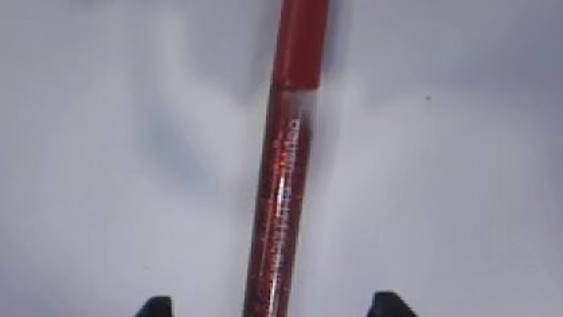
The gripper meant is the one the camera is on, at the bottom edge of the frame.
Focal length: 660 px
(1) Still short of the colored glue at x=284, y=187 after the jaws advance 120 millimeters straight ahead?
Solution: no
